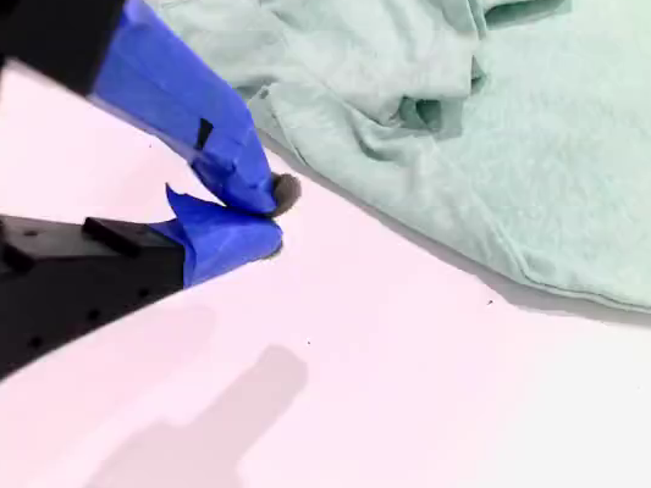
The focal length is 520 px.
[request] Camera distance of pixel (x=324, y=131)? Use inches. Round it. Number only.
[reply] 8
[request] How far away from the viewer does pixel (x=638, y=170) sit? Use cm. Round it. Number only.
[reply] 20
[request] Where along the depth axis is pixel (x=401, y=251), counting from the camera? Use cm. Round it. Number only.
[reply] 19
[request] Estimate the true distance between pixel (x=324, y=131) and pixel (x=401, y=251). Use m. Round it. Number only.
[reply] 0.07
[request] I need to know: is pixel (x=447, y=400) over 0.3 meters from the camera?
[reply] nope
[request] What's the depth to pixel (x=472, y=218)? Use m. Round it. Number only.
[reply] 0.19
